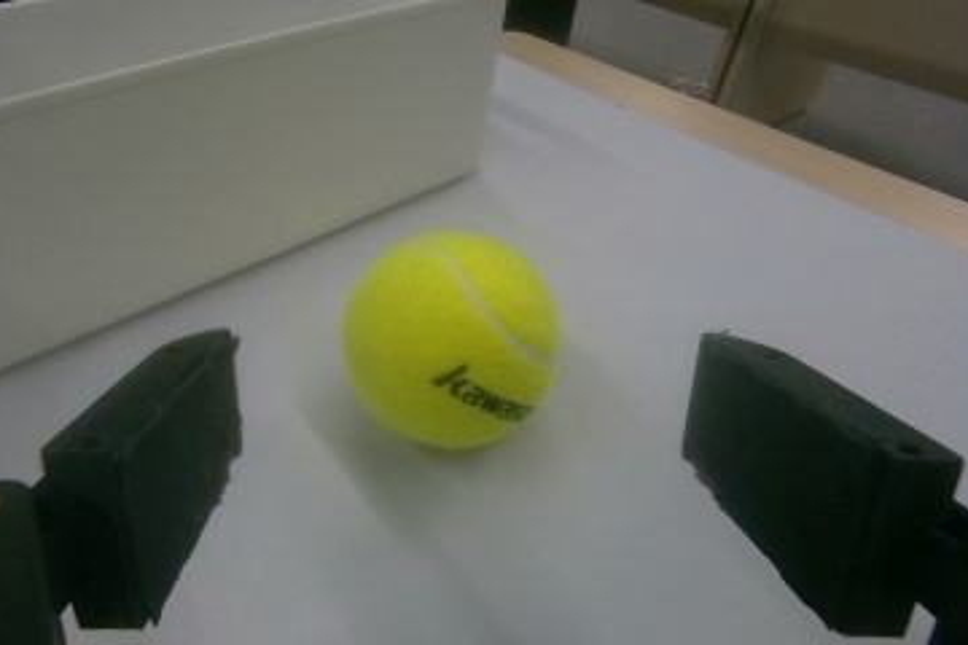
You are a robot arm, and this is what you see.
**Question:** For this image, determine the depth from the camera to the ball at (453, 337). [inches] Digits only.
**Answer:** 6.0

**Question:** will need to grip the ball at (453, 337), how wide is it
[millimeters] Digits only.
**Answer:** 64

